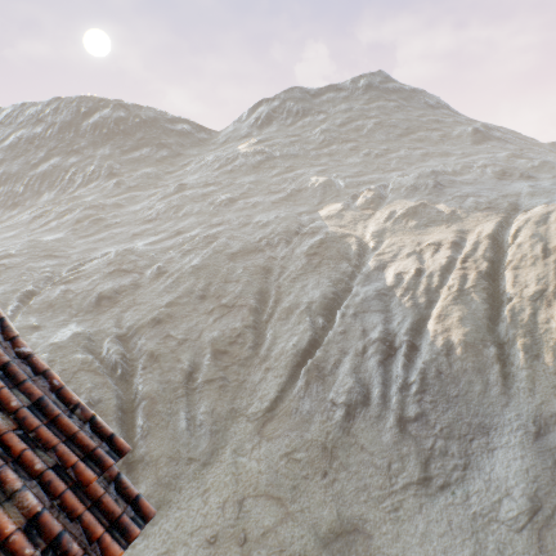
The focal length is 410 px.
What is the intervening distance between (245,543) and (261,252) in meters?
26.9

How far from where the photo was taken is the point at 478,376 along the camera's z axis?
2192cm

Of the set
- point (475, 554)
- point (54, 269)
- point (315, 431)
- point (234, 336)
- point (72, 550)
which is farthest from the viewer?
point (54, 269)

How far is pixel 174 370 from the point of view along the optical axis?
88.3 ft

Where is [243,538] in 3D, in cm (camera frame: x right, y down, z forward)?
(-135, 1063, 1749)

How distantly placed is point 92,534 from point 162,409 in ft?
73.4

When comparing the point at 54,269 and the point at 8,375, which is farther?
the point at 54,269

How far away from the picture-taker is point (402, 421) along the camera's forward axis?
2097 cm

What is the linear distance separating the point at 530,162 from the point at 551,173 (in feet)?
15.1

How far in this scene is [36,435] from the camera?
10.6 ft

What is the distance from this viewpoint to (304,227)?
150 feet

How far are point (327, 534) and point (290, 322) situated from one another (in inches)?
565

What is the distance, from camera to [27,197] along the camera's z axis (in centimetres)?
8079

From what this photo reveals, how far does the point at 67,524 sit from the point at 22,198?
92654 millimetres

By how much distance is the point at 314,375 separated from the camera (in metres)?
24.3

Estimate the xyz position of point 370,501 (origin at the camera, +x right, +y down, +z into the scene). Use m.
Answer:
(4.04, 9.66, 18.22)

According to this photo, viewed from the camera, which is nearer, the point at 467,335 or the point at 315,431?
the point at 315,431

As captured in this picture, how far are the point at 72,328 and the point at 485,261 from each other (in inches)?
1223

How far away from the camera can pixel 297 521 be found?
58.7 feet

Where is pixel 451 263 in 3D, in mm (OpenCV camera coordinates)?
(13604, -1209, 31641)

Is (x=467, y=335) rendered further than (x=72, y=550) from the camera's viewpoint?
Yes

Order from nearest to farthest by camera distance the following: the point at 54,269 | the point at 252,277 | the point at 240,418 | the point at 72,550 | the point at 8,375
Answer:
the point at 72,550 → the point at 8,375 → the point at 240,418 → the point at 252,277 → the point at 54,269

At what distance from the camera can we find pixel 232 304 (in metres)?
33.1
